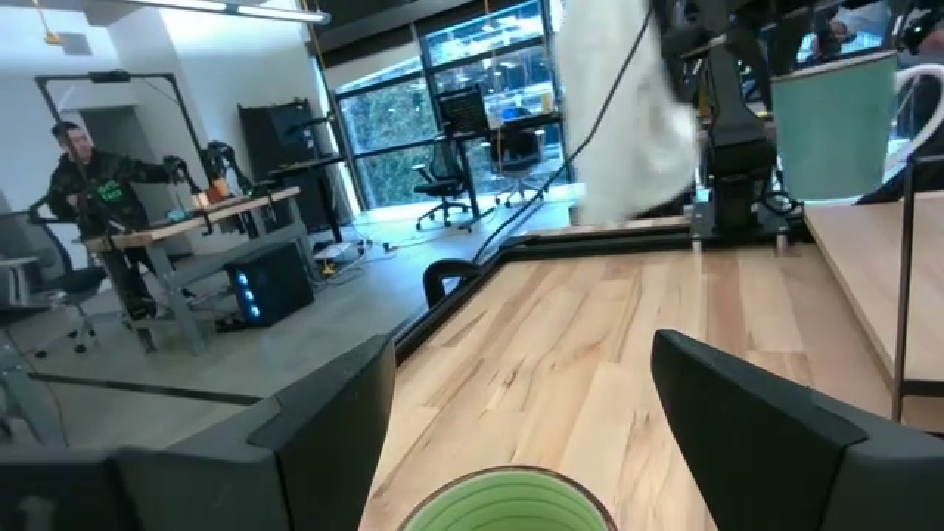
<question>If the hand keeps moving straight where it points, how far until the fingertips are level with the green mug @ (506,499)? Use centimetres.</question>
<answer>6.4 cm.</answer>
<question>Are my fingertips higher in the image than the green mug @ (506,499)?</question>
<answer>Yes.</answer>
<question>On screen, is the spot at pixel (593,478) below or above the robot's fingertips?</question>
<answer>Below.</answer>
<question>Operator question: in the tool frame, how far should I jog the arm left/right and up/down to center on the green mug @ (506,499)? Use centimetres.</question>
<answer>Right 0.3 cm and down 10.8 cm.</answer>
